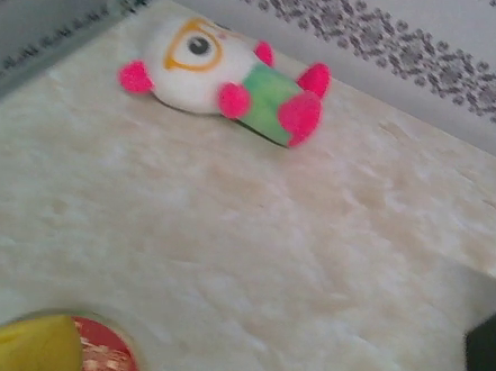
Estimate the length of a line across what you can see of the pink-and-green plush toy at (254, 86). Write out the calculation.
Real span: about 17.8 cm
Edges: (146, 47), (321, 110)
Span in the image = sqrt((321 - 146)^2 + (110 - 47)^2) = 186 px
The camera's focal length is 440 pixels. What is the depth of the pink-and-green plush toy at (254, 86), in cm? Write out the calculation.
Depth = focal length * real span / span in the image = 440 * 17.8 / 186 = 42.1 cm
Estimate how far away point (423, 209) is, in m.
0.494
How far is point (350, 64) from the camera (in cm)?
62.2
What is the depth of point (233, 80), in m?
0.427
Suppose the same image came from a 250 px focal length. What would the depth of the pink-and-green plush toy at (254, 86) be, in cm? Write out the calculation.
Depth = focal length * real span / span in the image = 250 * 17.8 / 186 = 23.9 cm
